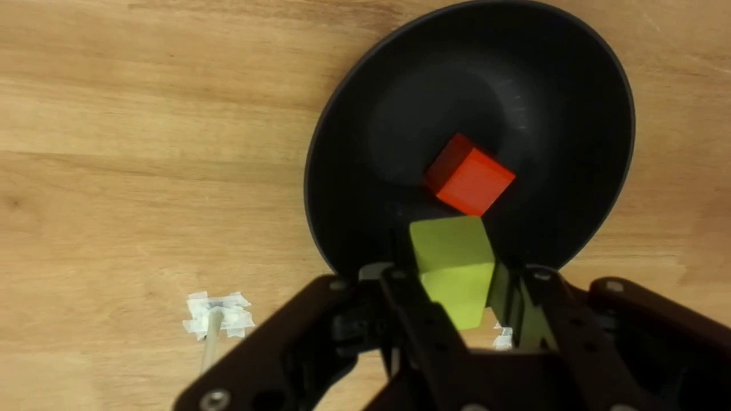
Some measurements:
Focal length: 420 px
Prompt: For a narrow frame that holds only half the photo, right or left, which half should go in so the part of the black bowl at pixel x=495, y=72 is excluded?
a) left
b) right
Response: a

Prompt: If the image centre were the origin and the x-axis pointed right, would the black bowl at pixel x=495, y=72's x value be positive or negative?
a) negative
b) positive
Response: b

